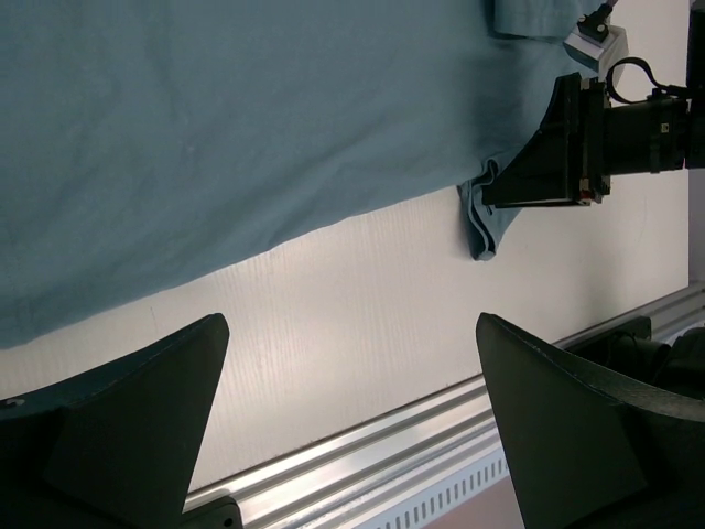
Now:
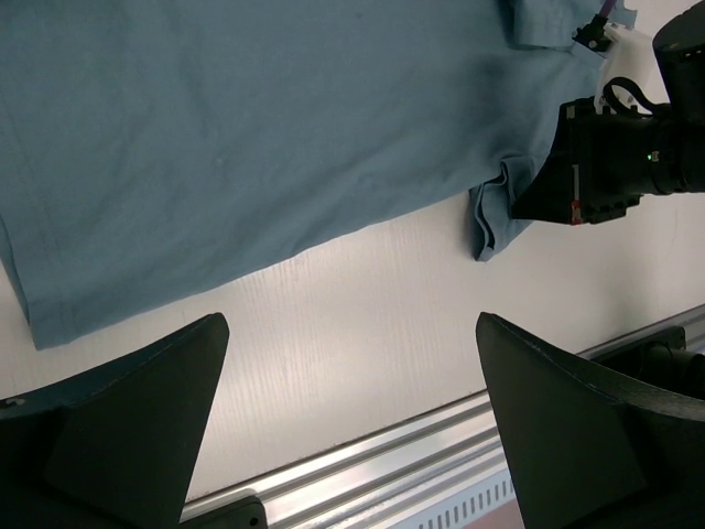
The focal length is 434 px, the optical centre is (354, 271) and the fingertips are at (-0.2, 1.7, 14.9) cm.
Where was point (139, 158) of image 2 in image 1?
[101, 144]
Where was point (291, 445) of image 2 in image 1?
[266, 444]
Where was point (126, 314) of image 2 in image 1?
[89, 312]
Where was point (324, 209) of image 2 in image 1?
[301, 201]
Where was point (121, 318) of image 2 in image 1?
[84, 316]
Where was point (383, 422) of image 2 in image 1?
[361, 417]
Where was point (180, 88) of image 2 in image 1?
[146, 69]
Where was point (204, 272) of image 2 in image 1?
[174, 267]
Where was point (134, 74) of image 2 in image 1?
[95, 52]
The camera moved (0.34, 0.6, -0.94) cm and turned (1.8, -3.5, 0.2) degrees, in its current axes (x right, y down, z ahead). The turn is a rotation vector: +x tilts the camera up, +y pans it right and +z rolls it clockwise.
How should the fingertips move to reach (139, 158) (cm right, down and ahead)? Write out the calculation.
Same point in image 1: (101, 144)
Lens distortion: small
Without the rotation = (101, 144) rotated by (-1.8, 3.5, -0.2) degrees = (137, 163)
Disparity in y = 163 - 158 = 5 px, too small to triangulate
Depth by eye ~ 28.2 cm
Right of the camera ~ -14.2 cm
Down from the camera ~ -7.4 cm
From the fingertips = (right, down, depth) - fingertips = (-14.2, -7.4, 28.2) - (-0.2, 1.7, 14.9) = (-14.0, -9.1, 13.3) cm
If I closed now, would that point be between the fingertips? no
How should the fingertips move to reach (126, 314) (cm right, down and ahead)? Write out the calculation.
Same point in image 1: (89, 312)
Lens distortion: small
Without the rotation = (89, 312) rotated by (-1.8, 3.5, -0.2) degrees = (123, 325)
Disparity in y = 325 - 314 = 11 px
Pixels from centre = 325 - 271 = 54 px
Depth = (focal length * move down - pixels from centre * move ahead) / disparity = (434 * 0.6 - 54 * (-0.94)) / 11 = (260.4 - (-50.76)) / 11 = 311.16 / 11 = 28.3 cm
Right of the camera ~ -15.1 cm
Down from the camera ~ 2.8 cm
From the fingertips = (right, down, depth) - fingertips = (-15.1, 2.8, 28.3) - (-0.2, 1.7, 14.9) = (-14.9, 1.1, 13.4) cm
If I closed now, would that point be between the fingertips? no
